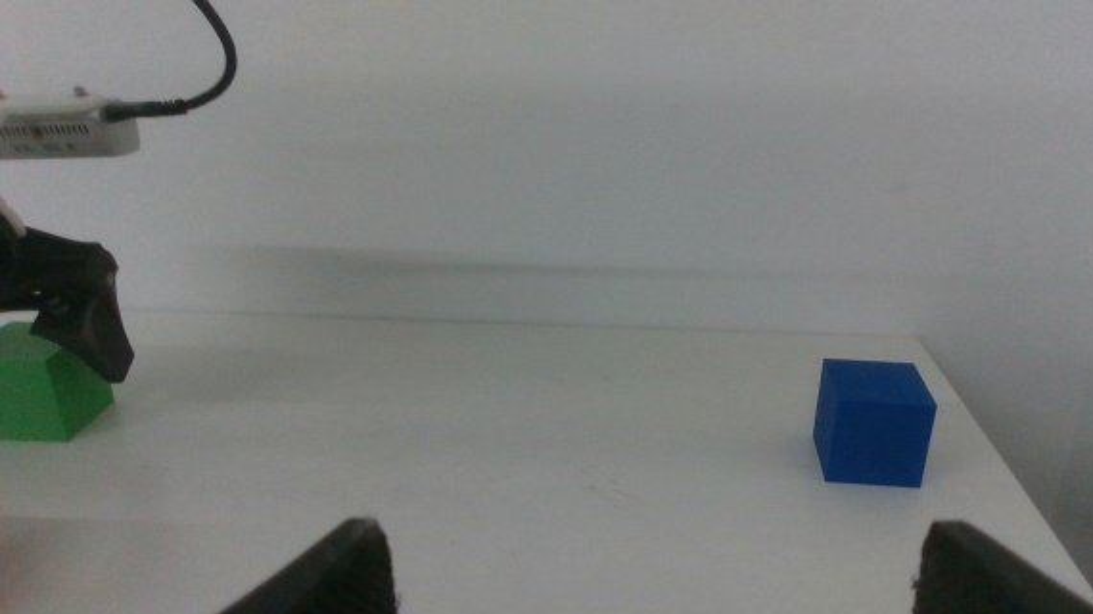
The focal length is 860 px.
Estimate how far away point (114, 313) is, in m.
0.455
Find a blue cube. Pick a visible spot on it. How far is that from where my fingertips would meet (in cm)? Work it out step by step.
Where the fingertips would meet: at (654, 583), depth ≈ 11.9 cm
Blue cube: at (873, 423), depth ≈ 46.5 cm
Forward = object depth − fingertip depth = 46.5 − 11.9 = 34.6 cm
Right of the fingertips ≈ 13.9 cm
Down from the fingertips ≈ 0.7 cm
Straight-line distance = √(forward² + right² + down²) = √(34.6² + 13.9² + 0.7²) = 37.3 cm
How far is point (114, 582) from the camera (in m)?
0.386
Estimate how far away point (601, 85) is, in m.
0.618
